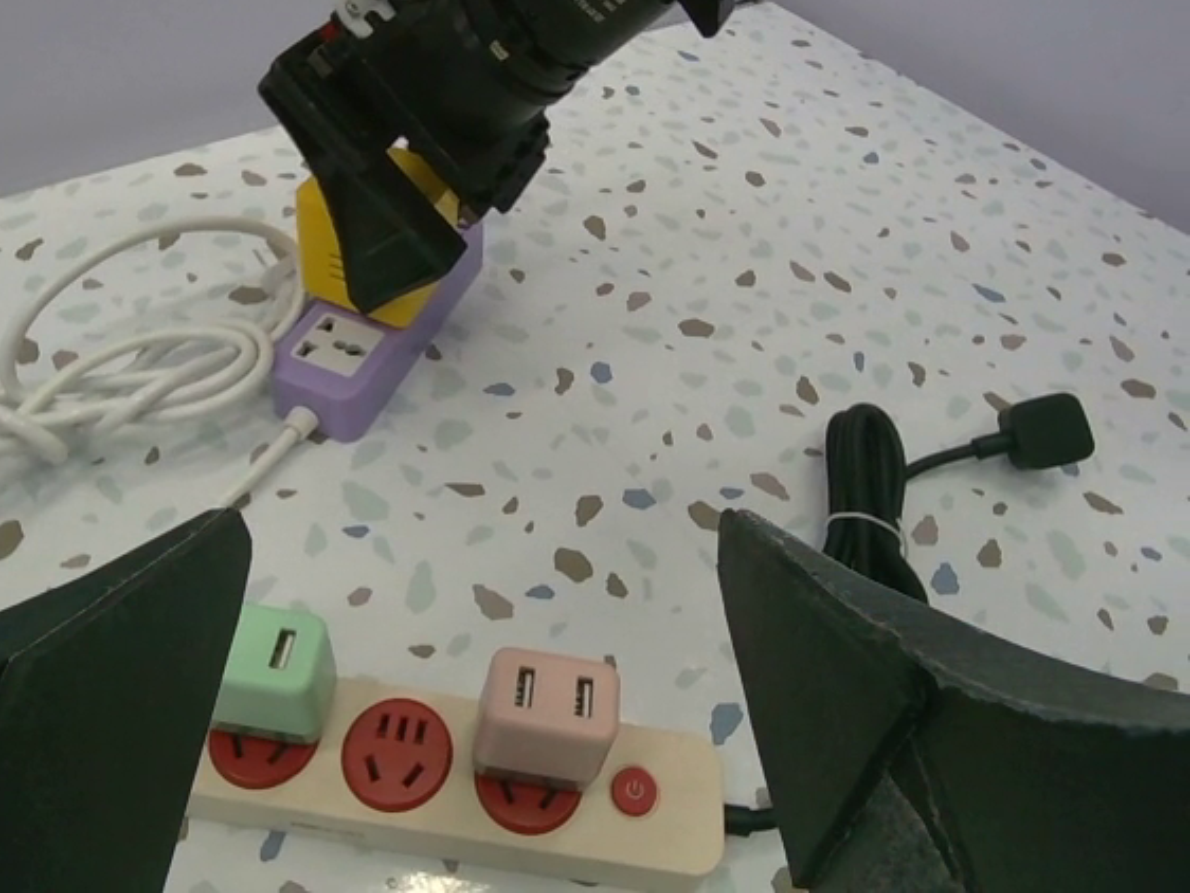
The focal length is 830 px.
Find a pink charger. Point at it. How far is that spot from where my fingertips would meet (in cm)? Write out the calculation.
Where the fingertips would meet: pixel (480, 528), depth ≈ 14.8 cm
Pink charger: pixel (547, 724), depth ≈ 23.8 cm
Ahead = object depth − fingertip depth = 23.8 − 14.8 = 9.0 cm
Right of the fingertips ≈ 1.4 cm
Down from the fingertips ≈ 7.2 cm
Total distance = √(ahead² + right² + down²) = √(9.0² + 1.4² + 7.2²) = 11.6 cm
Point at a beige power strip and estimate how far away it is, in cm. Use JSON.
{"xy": [661, 851], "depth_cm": 26.4}
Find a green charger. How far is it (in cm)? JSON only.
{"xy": [280, 680], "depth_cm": 23.6}
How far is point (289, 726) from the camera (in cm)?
25.4
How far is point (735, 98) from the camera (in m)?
0.668
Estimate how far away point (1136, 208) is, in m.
0.624
